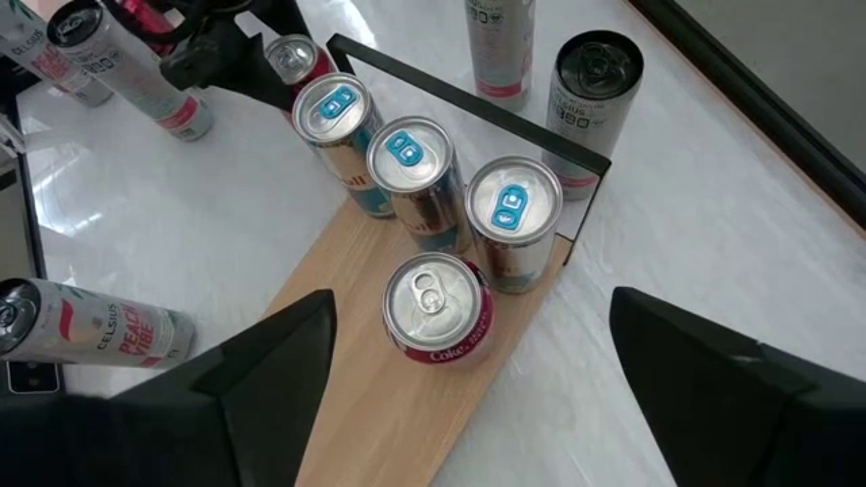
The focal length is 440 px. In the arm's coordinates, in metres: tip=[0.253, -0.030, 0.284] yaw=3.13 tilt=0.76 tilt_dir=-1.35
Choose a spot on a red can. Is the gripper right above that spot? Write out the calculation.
Red can: at (299, 60)
Spot straight below the gripper: (516, 388)
Error right in the picture ≈ -0.149 m
Error up in the picture ≈ 0.240 m
Picture right, in the arm's axes = (cos(yaw), sin(yaw)) = (cos(3.13), sin(3.13)) = (-1.000, 0.012)
Picture up, in the arm's axes = (-sin(yaw), cos(yaw)) = (-0.012, -1.000)
Move = error right * picture right + error up * picture up = -0.149 * (-1.000, 0.012) + 0.240 * (-0.012, -1.000) = (0.146, -0.242) m
Goal = tip + move = (0.253, -0.030) + (0.146, -0.242) = (0.399, -0.272) m
Distance to move = sqrt(0.146^2 + (-0.242)^2) = 0.283 m
Lined up (within 0.02 m)? 0.283 >= 0.02, so no
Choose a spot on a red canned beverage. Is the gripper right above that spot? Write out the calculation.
Red canned beverage: at (437, 303)
Spot straight below the gripper: (516, 388)
Error right in the picture ≈ -0.034 m
Error up in the picture ≈ 0.034 m
Picture right, in the arm's axes = (cos(yaw), sin(yaw)) = (cos(3.13), sin(3.13)) = (-1.000, 0.012)
Picture up, in the arm's axes = (-sin(yaw), cos(yaw)) = (-0.012, -1.000)
Move = error right * picture right + error up * picture up = -0.034 * (-1.000, 0.012) + 0.034 * (-0.012, -1.000) = (0.034, -0.034) m
Goal = tip + move = (0.253, -0.030) + (0.034, -0.034) = (0.287, -0.064) m
Distance to move = sqrt(0.034^2 + (-0.034)^2) = 0.048 m
Lined up (within 0.02 m)? 0.048 >= 0.02, so no
